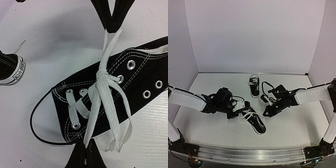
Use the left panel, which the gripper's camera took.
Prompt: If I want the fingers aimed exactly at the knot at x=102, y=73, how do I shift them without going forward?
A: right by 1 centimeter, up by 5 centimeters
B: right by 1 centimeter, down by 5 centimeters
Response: A

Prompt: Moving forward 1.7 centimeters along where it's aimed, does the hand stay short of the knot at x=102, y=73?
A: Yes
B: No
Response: A

